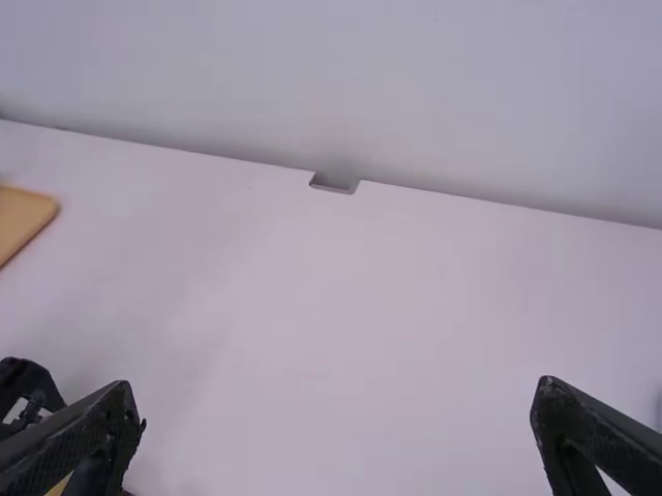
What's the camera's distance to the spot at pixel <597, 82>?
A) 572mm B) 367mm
B

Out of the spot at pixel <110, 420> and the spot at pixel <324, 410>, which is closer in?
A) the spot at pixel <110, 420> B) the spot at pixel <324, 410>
A

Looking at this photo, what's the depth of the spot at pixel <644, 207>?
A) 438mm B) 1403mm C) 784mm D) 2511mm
A

